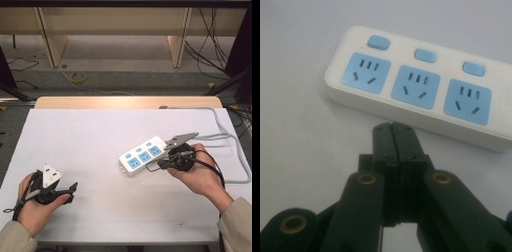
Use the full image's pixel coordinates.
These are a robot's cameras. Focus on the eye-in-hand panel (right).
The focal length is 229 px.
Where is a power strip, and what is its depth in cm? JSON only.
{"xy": [430, 99], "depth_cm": 17.9}
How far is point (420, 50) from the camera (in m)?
0.197
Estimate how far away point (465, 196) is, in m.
0.064
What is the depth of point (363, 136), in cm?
19.8
